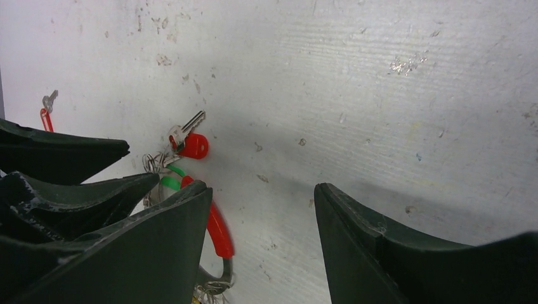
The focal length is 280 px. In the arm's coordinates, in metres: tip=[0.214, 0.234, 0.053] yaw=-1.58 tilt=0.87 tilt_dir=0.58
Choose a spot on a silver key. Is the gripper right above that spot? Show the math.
Silver key: pixel (178, 133)
Where the gripper would land: (303, 166)
Gap right in the image ≈ -0.127 m
Gap up in the image ≈ 0.015 m
Image right, in the arm's axes = (cos(yaw), sin(yaw)) = (cos(-1.58), sin(-1.58)) = (-0.009, -1.000)
Image up, in the arm's axes = (-sin(yaw), cos(yaw)) = (1.000, -0.009)
Move = gap right · image right + gap up · image up = -0.127 · (-0.009, -1.000) + 0.015 · (1.000, -0.009) = (0.016, 0.127) m
Target = tip + move = (0.214, 0.234) + (0.016, 0.127) = (0.230, 0.361) m
Length of the move = √(0.016² + 0.127²) = 0.128 m
Lined up (within 0.02 m)? 0.128 ≥ 0.02, so no
